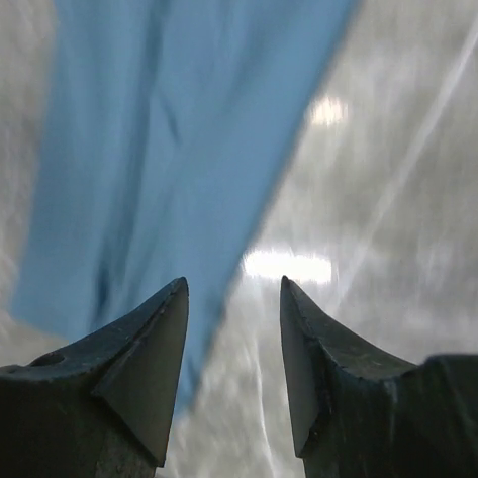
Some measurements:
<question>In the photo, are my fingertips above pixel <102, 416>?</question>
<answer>yes</answer>
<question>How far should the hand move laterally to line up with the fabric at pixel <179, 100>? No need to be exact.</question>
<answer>left: 41 mm</answer>
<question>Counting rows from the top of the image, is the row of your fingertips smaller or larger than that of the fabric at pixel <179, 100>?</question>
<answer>larger</answer>
